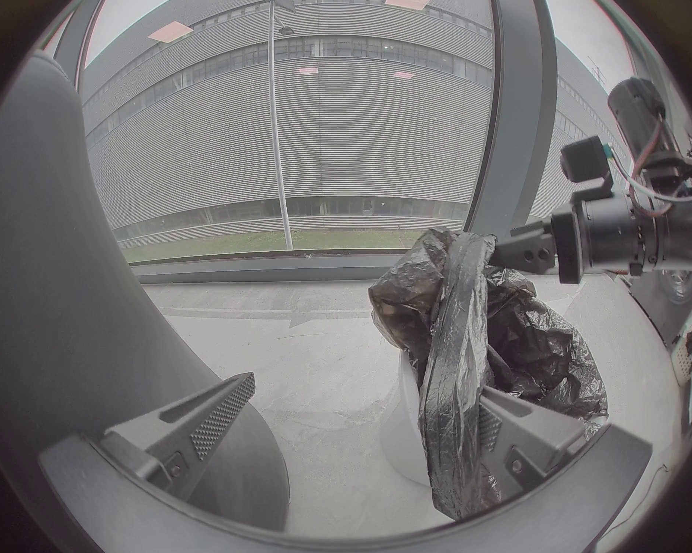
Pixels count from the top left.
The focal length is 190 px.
Q1. pixel <323, 346> further from lens than pixel <217, 290>
True or false?
A1. False.

Q2. Which is the more distant of pixel <336, 322> and pixel <220, 270>?
A2. pixel <220, 270>

Q3. How far into the scene is pixel <211, 121>, counting from the camera, in cm?
A3. 34.1

Q4. For this image, determine the depth of pixel <362, 167>. In cm, please.
A4. 46.1

Q5. How far do you reckon pixel <217, 290> is from pixel <323, 346>, in cm?
A5. 37.9

Q6. How far does the camera sit from pixel <186, 157>, in cm?
A6. 38.0

